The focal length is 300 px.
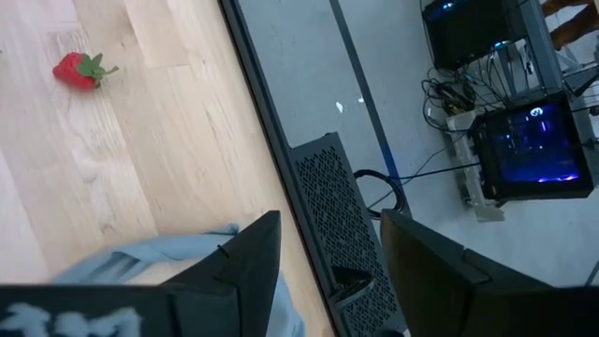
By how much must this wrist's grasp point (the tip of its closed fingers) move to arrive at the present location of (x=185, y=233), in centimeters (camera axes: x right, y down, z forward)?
(-13.8, 5.2, 22.8)

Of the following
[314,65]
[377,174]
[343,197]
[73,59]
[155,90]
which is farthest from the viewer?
[314,65]

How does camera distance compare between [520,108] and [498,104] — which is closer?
[520,108]

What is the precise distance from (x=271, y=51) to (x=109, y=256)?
4.503ft

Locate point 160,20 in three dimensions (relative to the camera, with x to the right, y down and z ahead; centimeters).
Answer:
(-16.5, -17.8, 35.6)

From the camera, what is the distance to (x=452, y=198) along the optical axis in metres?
2.060

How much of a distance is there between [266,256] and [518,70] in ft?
8.927

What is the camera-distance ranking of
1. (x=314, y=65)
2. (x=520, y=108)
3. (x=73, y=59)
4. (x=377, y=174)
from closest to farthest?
1. (x=73, y=59)
2. (x=377, y=174)
3. (x=314, y=65)
4. (x=520, y=108)

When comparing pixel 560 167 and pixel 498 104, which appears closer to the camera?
pixel 560 167

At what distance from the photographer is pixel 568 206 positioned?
299.9cm

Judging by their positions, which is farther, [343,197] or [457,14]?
[457,14]

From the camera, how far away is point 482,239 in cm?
217.7

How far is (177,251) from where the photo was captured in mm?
308

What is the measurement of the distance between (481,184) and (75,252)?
2.213 meters

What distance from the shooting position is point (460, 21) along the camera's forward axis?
6.675 feet

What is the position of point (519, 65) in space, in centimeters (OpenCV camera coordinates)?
(157.6, -75.4, 214.5)

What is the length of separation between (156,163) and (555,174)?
2130mm

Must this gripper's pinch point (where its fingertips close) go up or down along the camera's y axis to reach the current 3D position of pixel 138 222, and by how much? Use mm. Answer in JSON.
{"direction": "down", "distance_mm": 36}

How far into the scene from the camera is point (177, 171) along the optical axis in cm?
34.2

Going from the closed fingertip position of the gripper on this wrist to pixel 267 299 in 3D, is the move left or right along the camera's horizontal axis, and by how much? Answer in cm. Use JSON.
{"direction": "left", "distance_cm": 1.9}

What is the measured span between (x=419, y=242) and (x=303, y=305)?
0.360 meters

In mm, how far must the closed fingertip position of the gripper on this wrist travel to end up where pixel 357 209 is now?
752

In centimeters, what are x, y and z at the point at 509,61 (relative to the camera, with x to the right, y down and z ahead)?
(151.8, -78.9, 216.8)

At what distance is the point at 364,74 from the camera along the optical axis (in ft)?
5.899

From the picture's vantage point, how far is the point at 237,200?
37.4cm

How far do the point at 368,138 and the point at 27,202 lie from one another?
1.607 metres

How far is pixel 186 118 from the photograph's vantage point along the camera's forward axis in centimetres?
35.6
